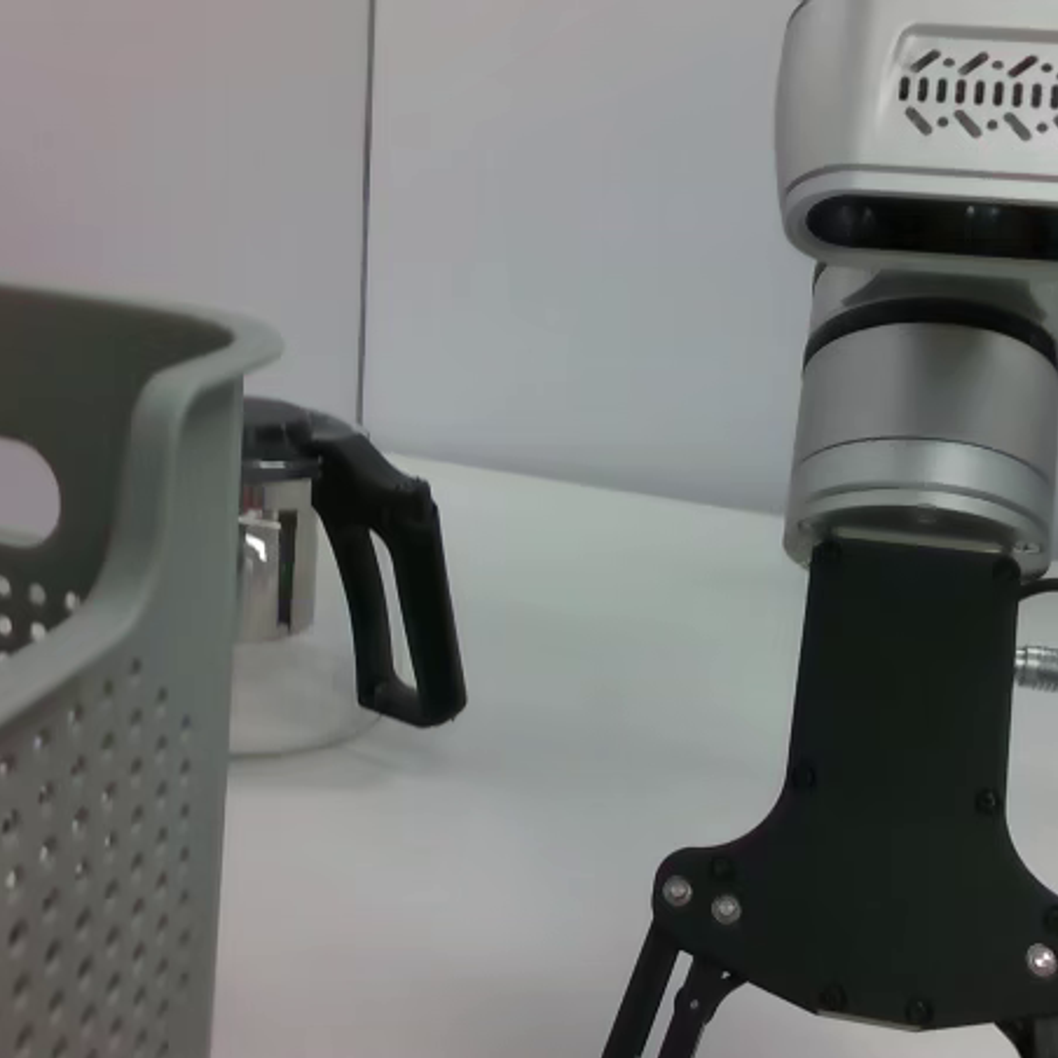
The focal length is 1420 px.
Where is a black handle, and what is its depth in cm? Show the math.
Location: (363, 497)
Edge pixels: (357, 431), (426, 727)
Size in pixels = √((426 - 357)² + (727 - 431)²) = 304 px
Actual size ≈ 10.9 cm
Distance from the camera = focal length × actual size / size in pixels = 1420 × 10.9 / 304 = 50.9 cm
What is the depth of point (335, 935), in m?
0.424
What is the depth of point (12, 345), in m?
0.329
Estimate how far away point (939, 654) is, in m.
0.267
